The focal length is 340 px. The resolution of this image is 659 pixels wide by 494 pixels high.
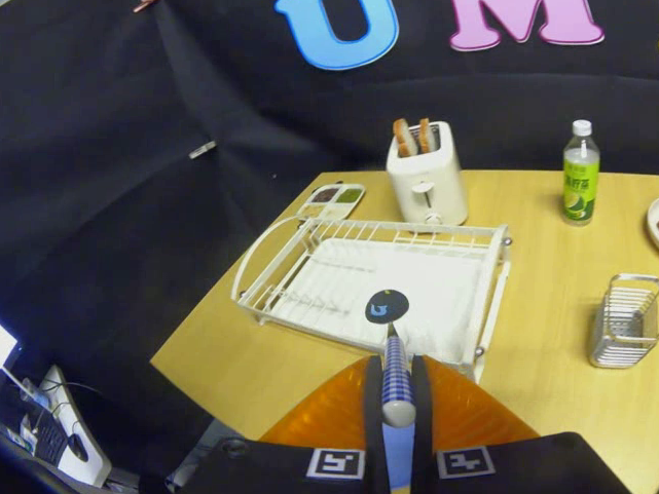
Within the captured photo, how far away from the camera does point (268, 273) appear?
62.8cm

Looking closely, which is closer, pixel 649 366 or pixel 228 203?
pixel 649 366

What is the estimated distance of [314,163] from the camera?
105.3cm

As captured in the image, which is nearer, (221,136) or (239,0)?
(239,0)

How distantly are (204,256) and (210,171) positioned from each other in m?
0.336

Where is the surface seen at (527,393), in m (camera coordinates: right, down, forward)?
(0.232, 0.219, 0.329)

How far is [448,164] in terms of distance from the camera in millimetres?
528

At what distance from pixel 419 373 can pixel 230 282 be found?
0.683 meters

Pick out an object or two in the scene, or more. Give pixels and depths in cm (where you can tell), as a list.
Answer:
- green-labelled bottle (581, 174): 41.7 cm
- white toaster (428, 176): 54.0 cm
- white wire dish rack (372, 279)
- orange ribbed plate (321, 413): 9.8 cm
- metal wire basket (628, 321)

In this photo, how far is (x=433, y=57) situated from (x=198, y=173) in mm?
843

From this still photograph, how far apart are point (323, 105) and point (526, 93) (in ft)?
1.772

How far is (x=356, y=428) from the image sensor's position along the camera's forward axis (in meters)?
0.088

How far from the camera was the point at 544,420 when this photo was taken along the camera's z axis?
0.288 metres

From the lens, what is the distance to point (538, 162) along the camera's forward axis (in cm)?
70.0

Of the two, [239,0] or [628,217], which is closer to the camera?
[628,217]

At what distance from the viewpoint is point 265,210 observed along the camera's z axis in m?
1.202

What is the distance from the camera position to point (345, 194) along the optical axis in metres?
0.831

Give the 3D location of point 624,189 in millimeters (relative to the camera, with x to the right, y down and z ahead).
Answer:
(604, -131, 492)
